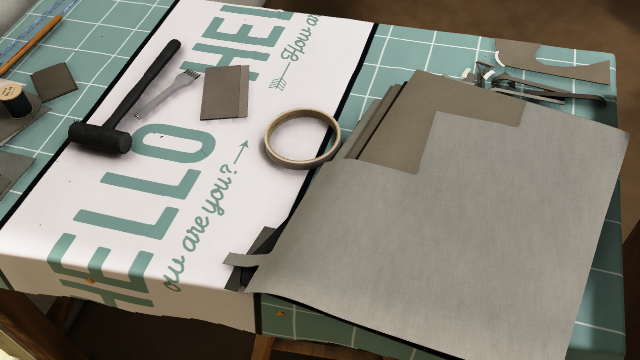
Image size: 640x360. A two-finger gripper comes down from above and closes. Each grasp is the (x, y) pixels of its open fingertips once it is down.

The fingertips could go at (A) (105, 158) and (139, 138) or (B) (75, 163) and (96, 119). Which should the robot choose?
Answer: B

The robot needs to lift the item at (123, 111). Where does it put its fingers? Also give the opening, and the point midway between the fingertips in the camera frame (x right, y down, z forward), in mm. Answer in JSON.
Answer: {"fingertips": [[126, 91], [156, 96]], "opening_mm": 41, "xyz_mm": [-216, -104, 682]}

